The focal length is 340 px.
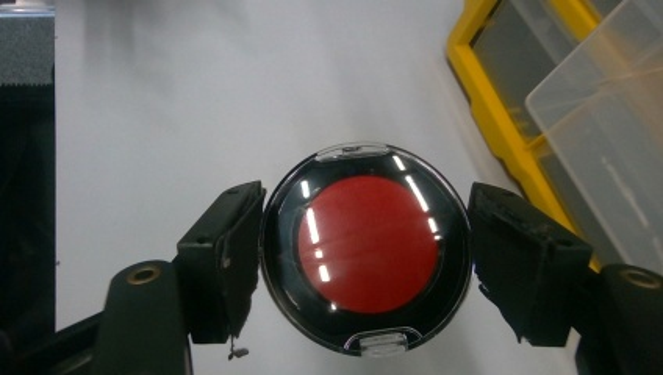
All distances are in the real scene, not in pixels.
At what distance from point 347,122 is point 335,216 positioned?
22.6 centimetres

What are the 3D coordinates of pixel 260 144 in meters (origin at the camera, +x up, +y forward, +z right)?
(0.035, 0.278, -0.058)

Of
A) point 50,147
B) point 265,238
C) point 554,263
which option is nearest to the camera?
point 554,263

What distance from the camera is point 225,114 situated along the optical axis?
28.4cm

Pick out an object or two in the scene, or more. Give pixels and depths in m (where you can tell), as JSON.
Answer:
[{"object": "compact", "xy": [368, 247], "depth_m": 0.082}, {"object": "open drawer", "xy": [601, 147]}]

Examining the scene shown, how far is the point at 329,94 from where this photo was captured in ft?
1.017

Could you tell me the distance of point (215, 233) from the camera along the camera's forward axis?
6.5 cm

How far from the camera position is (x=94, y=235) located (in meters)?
0.230

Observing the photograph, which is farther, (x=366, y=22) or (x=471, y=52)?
(x=366, y=22)

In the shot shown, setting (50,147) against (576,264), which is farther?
(50,147)

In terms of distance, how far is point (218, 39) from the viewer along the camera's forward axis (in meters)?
0.317

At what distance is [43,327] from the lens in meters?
0.215

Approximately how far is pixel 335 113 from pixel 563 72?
180 mm

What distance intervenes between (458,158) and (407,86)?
8.6 centimetres

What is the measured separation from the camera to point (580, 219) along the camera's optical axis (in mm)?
253

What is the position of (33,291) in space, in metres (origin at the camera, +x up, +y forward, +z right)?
(-0.070, 0.225, -0.198)

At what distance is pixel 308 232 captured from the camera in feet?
0.272

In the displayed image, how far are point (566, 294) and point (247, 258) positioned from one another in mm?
66
